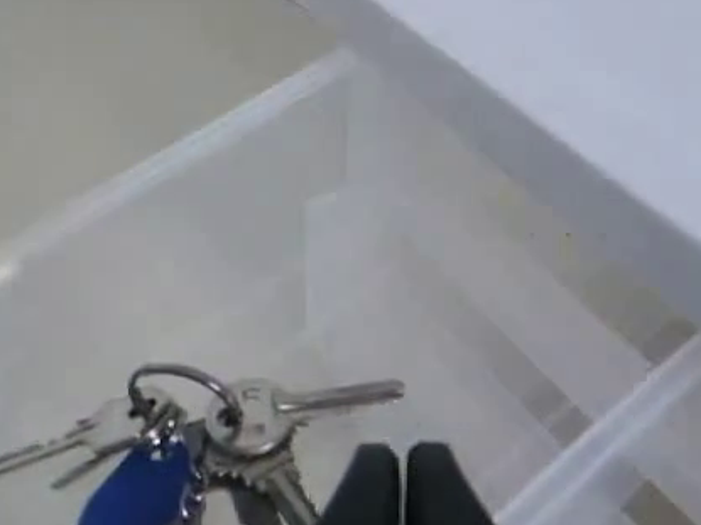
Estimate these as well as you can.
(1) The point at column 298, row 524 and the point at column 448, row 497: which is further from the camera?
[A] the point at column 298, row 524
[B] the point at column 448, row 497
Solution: A
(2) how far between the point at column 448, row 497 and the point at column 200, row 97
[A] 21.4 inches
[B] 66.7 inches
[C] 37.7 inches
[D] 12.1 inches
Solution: A
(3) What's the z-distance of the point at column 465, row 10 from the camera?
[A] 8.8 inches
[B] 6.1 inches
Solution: A
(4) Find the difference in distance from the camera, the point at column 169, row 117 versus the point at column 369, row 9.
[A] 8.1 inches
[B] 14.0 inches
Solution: B
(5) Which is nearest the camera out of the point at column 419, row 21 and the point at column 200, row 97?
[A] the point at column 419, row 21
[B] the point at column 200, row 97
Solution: A
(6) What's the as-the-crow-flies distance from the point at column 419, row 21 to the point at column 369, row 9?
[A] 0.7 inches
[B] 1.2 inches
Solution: A
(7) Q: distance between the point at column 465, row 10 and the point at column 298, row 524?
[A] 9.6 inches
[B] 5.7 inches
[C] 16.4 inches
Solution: B
